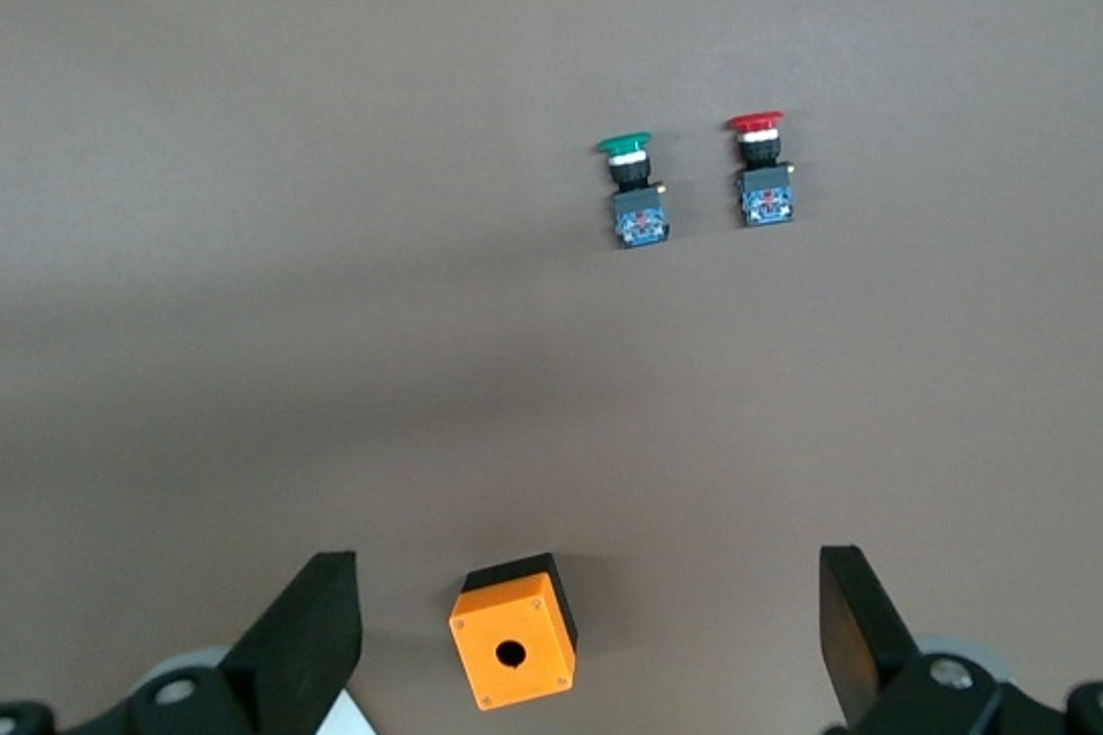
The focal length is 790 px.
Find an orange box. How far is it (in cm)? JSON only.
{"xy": [508, 622], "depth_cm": 57.3}
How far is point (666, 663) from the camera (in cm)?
64.5
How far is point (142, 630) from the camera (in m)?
0.641
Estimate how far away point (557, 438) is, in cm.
61.2
